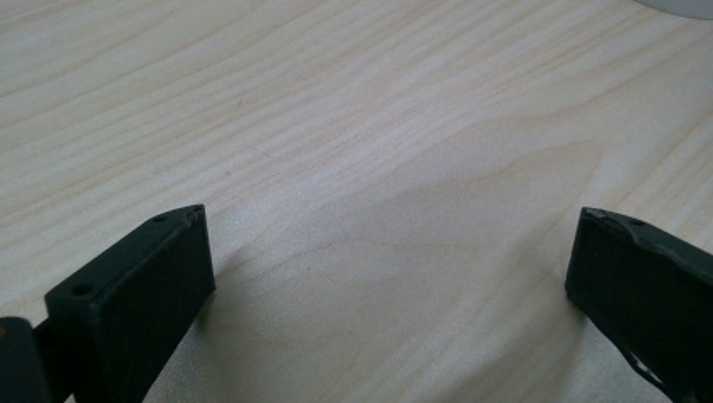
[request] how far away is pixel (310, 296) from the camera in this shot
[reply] The depth is 98mm.
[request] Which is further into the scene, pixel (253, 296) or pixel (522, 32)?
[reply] Pixel (522, 32) sits farther back.
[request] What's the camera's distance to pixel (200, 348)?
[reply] 92mm, roughly.
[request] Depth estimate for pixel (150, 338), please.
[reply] Looks like 64mm.
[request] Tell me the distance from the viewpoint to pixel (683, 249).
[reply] Depth: 61mm.
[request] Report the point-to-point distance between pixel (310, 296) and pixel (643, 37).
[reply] About 155mm.
